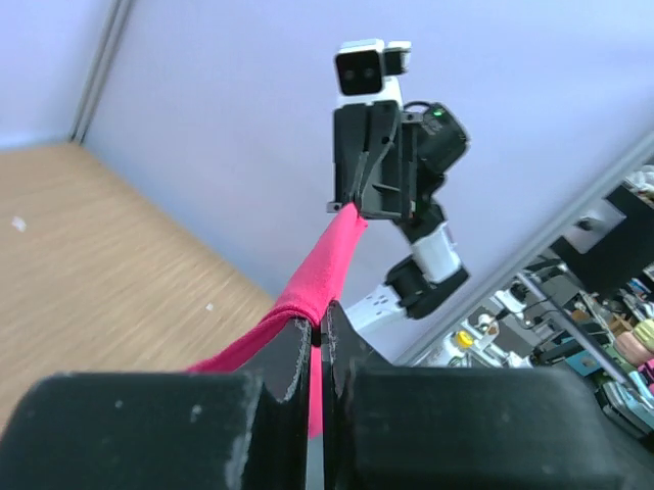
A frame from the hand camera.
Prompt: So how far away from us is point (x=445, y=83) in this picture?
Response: 76.3cm.

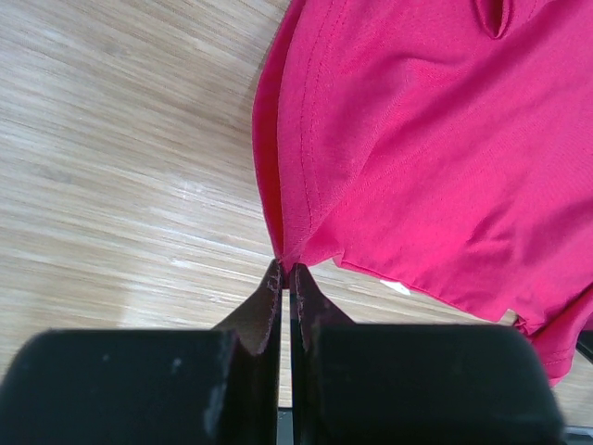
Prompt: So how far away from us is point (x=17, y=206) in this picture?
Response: 18.3cm.

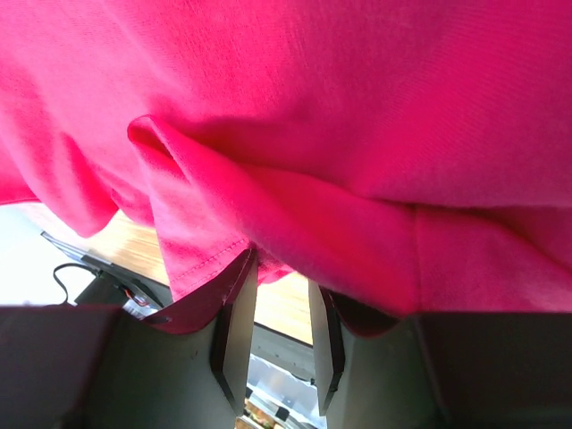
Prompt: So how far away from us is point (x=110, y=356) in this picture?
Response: 3.4cm.

